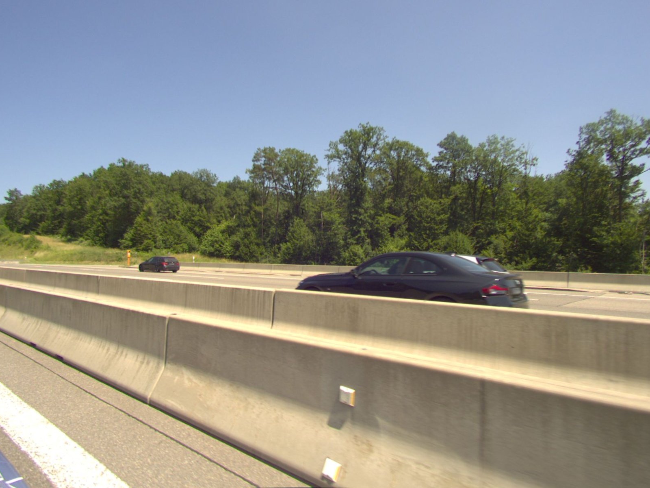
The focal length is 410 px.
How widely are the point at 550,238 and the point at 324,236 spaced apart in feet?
108

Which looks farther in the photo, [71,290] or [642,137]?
[642,137]

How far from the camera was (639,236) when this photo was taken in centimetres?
4282

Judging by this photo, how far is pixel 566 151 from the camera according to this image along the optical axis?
4841cm

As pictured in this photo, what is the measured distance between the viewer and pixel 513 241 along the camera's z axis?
51976mm

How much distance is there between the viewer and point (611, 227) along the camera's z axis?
49.9 metres

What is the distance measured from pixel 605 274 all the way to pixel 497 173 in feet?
59.2

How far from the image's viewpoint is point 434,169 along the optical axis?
61.9 meters

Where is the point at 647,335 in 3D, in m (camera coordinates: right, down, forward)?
(2.42, 0.67, 3.19)

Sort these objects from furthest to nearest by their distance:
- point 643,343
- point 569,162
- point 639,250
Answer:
point 569,162, point 639,250, point 643,343

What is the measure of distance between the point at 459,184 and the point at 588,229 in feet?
54.5

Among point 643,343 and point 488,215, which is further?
point 488,215

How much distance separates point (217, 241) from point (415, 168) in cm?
3642

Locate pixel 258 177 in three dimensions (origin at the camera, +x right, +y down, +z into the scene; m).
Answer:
(-11.68, -11.39, 70.82)

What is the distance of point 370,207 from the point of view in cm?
5928

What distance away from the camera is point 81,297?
9.93 meters

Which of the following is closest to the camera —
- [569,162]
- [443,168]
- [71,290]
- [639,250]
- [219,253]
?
[71,290]

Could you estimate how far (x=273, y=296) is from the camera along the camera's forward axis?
13.8 metres

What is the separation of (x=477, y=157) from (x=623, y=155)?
64.3ft

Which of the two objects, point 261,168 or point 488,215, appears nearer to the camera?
point 488,215

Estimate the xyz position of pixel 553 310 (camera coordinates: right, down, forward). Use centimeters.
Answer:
(201, 57, 370)

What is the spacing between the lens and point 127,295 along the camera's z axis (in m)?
8.44

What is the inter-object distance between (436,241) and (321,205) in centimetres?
2983
